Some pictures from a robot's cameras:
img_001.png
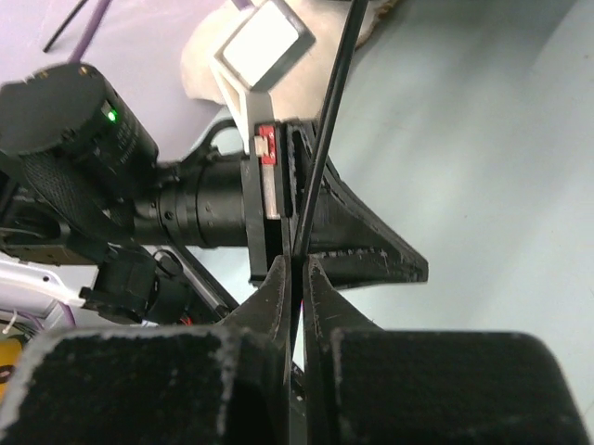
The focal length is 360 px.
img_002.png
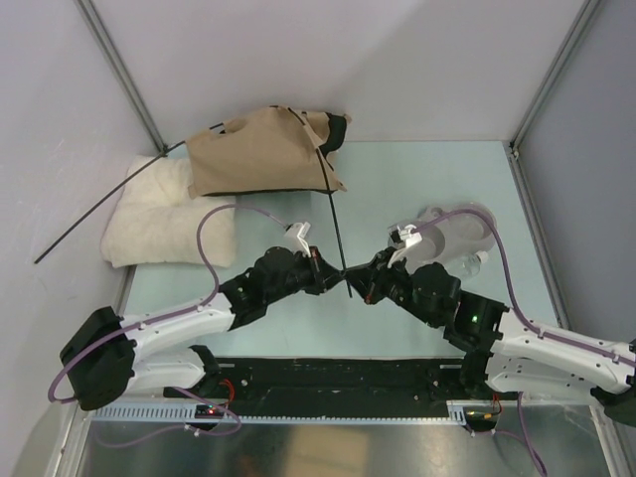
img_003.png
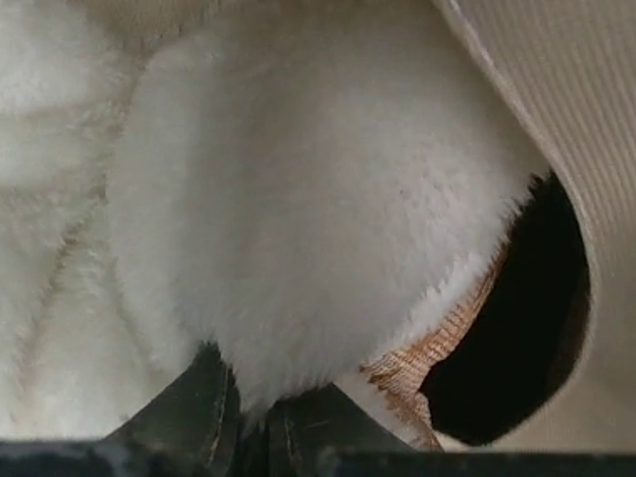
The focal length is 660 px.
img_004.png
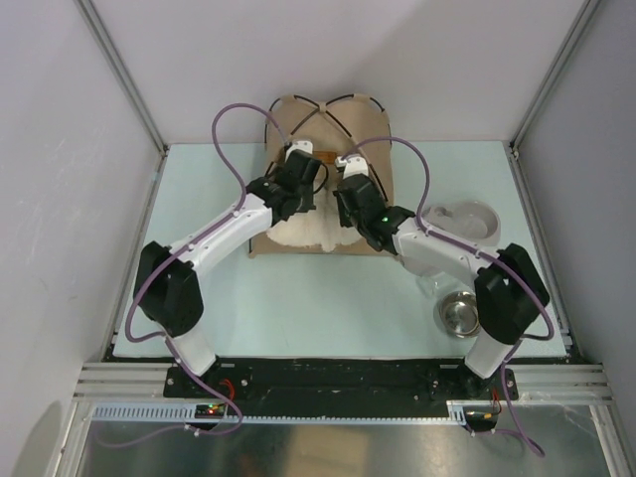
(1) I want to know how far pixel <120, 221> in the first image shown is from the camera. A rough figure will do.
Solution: I'd estimate 0.21 m.
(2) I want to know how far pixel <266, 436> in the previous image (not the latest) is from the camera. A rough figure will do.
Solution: The depth is 0.09 m.
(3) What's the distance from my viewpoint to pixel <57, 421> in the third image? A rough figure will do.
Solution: 0.14 m.
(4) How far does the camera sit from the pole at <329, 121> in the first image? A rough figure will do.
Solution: It's about 0.13 m away.
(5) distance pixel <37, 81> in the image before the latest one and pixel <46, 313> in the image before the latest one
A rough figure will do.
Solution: About 0.05 m, straight-line.
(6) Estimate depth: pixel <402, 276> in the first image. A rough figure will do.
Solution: Pixel <402, 276> in the first image sits about 0.22 m away.
